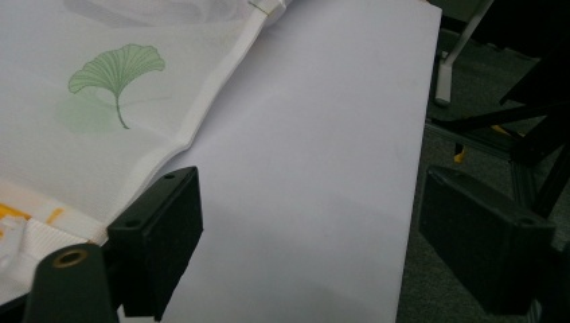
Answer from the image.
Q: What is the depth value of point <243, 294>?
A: Approximately 12.6 cm.
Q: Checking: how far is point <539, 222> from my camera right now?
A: Estimated at 6.3 cm.
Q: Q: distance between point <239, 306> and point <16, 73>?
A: It comes to 19.0 cm.
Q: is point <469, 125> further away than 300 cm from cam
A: no
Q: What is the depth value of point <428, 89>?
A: About 24.6 cm from the camera.
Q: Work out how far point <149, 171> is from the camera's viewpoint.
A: I'd estimate 14.9 cm.
